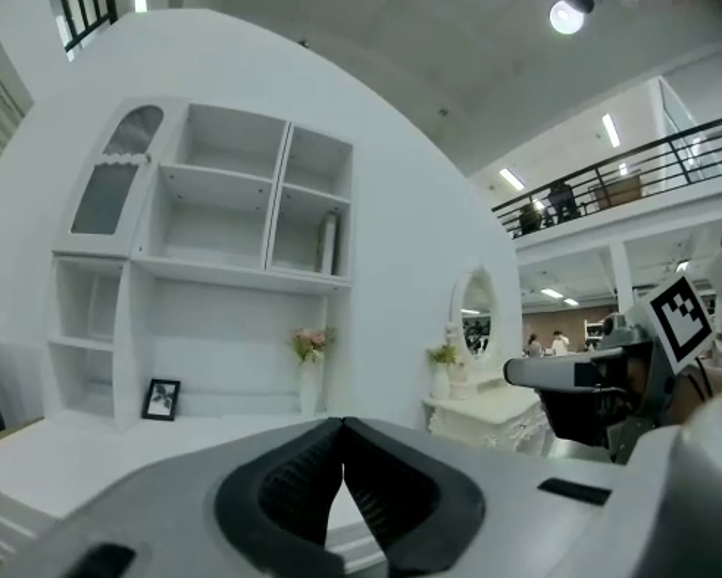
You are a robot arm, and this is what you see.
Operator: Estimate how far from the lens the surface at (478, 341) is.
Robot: 149.4 cm
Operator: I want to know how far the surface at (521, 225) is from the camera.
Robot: 421.4 cm
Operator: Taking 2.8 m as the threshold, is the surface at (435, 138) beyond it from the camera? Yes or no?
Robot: yes
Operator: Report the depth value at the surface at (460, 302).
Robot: 137.4 cm
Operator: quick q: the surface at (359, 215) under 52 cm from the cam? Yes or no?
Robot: no
